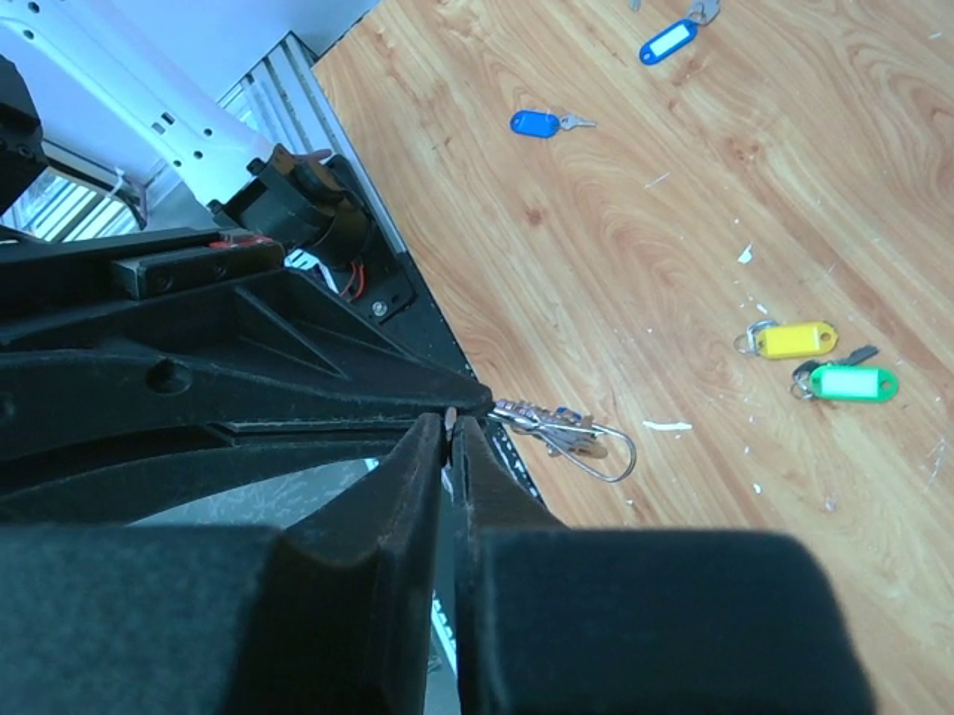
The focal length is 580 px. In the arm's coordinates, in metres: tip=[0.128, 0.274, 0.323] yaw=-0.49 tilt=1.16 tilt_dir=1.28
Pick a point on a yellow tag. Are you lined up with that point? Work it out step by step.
Yellow tag: at (799, 338)
Where the gripper would land if lowered straight down: (641, 475)
Gap right in the picture ≈ 0.114 m
Gap up in the picture ≈ 0.089 m
Picture right, in the arm's axes = (cos(yaw), sin(yaw)) = (cos(-0.49), sin(-0.49)) = (0.882, -0.471)
Picture up, in the arm's axes = (-sin(yaw), cos(yaw)) = (0.471, 0.882)
Move = gap right × picture right + gap up × picture up = 0.114 × (0.882, -0.471) + 0.089 × (0.471, 0.882) = (0.142, 0.025) m
Target = tip + move = (0.128, 0.274) + (0.142, 0.025) = (0.270, 0.299) m
Length of the move = √(0.142² + 0.025²) = 0.144 m
Lined up (within 0.02 m)? 0.144 ≥ 0.02, so no
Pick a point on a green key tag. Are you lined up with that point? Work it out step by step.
Green key tag: at (859, 383)
Where the gripper would land if lowered straight down: (641, 475)
Gap right in the picture ≈ 0.143 m
Gap up in the picture ≈ 0.055 m
Picture right, in the arm's axes = (cos(yaw), sin(yaw)) = (cos(-0.49), sin(-0.49)) = (0.882, -0.471)
Picture up, in the arm's axes = (-sin(yaw), cos(yaw)) = (0.471, 0.882)
Move = gap right × picture right + gap up × picture up = 0.143 × (0.882, -0.471) + 0.055 × (0.471, 0.882) = (0.152, -0.019) m
Target = tip + move = (0.128, 0.274) + (0.152, -0.019) = (0.280, 0.255) m
Length of the move = √(0.152² + (-0.019)²) = 0.153 m
Lined up (within 0.02 m)? 0.153 ≥ 0.02, so no
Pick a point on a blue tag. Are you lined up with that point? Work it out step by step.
Blue tag: at (541, 125)
Where the gripper would land if lowered straight down: (641, 475)
Gap right in the picture ≈ -0.064 m
Gap up in the picture ≈ 0.306 m
Picture right, in the arm's axes = (cos(yaw), sin(yaw)) = (cos(-0.49), sin(-0.49)) = (0.882, -0.471)
Picture up, in the arm's axes = (-sin(yaw), cos(yaw)) = (0.471, 0.882)
Move = gap right × picture right + gap up × picture up = -0.064 × (0.882, -0.471) + 0.306 × (0.471, 0.882) = (0.088, 0.300) m
Target = tip + move = (0.128, 0.274) + (0.088, 0.300) = (0.216, 0.574) m
Length of the move = √(0.088² + 0.300²) = 0.313 m
Lined up (within 0.02 m)? 0.313 ≥ 0.02, so no
